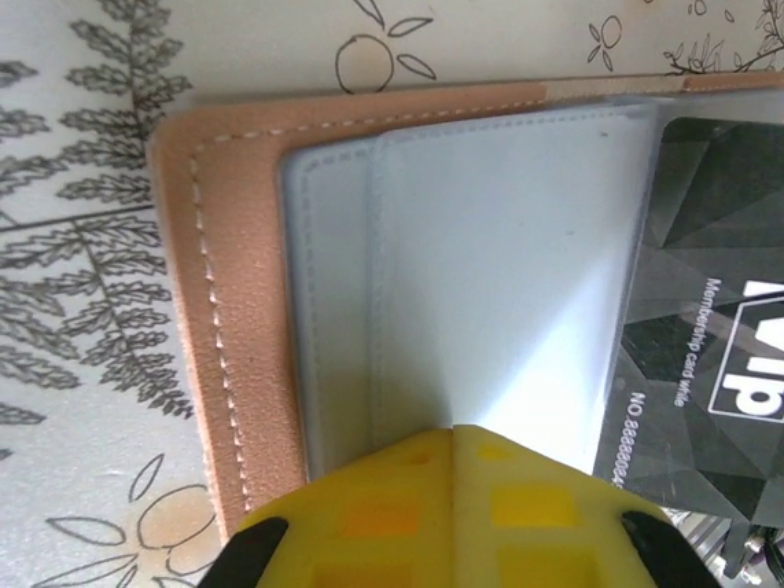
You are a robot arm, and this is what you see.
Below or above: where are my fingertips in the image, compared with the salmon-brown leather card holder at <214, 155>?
Below.
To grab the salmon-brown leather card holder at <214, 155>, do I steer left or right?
Left.
